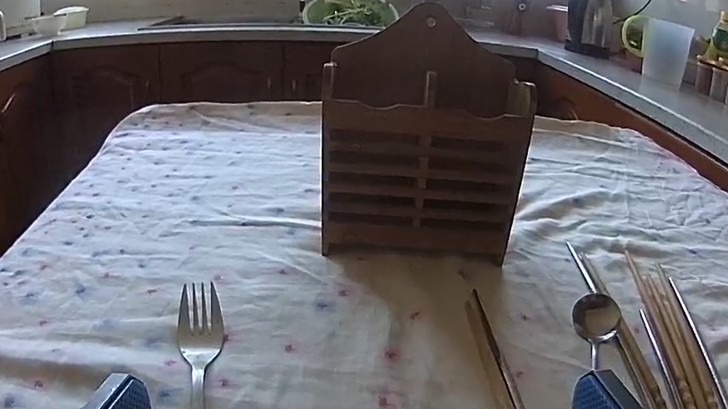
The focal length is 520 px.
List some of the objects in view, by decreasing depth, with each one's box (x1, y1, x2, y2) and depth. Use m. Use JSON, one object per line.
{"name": "white plastic container", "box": [642, 17, 695, 88], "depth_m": 1.015}
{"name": "wooden utensil holder", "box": [322, 3, 536, 264], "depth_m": 0.342}

